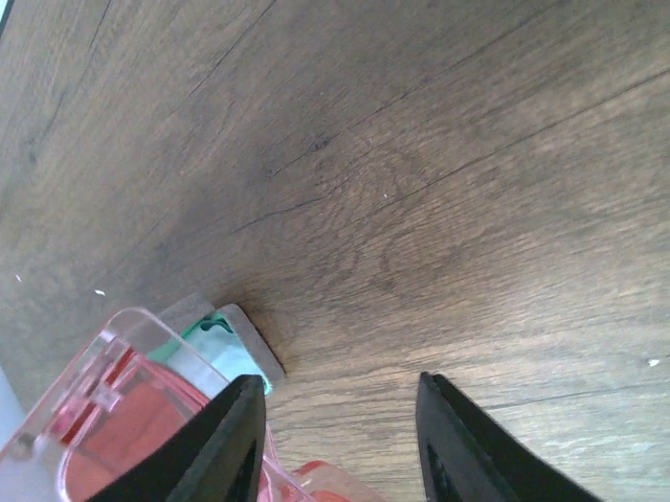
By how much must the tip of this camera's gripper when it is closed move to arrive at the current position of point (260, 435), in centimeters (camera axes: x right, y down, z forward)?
(-1.9, 1.0, 0.2)

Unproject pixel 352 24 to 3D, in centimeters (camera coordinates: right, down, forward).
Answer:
(0.9, -10.5, 18.7)

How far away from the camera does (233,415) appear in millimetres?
74

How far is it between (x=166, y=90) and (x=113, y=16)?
6.8 cm

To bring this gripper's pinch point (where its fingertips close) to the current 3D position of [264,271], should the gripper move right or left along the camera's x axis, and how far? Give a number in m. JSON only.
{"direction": "left", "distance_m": 0.045}

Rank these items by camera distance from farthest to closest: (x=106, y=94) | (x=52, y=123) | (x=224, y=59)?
(x=52, y=123)
(x=106, y=94)
(x=224, y=59)

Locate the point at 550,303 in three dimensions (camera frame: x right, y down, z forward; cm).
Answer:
(9.3, 2.3, 17.3)

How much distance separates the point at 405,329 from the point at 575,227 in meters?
0.095

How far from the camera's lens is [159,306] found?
1.104 ft

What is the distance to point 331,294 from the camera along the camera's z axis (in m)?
0.236

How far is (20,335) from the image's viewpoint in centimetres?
53.7

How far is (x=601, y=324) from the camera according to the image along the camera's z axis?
0.540 feet

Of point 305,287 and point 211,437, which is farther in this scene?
point 305,287

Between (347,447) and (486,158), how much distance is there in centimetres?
19.7

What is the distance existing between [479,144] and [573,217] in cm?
4.7

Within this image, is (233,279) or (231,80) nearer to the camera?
(231,80)

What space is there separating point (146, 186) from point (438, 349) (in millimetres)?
237

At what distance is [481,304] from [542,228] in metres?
0.045

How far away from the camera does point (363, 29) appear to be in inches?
7.28

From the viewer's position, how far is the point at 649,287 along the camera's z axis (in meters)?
0.153

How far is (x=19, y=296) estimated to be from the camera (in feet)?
1.638

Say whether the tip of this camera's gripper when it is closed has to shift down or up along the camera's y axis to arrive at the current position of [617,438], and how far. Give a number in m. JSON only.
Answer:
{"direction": "down", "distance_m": 0.046}

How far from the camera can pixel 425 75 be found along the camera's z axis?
0.578 ft

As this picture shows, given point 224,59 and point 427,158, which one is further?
point 224,59

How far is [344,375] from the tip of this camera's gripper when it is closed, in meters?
0.158

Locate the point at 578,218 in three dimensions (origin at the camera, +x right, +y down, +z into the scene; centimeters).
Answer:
(9.6, -1.3, 15.9)

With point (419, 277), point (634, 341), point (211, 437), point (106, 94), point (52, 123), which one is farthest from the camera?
point (52, 123)
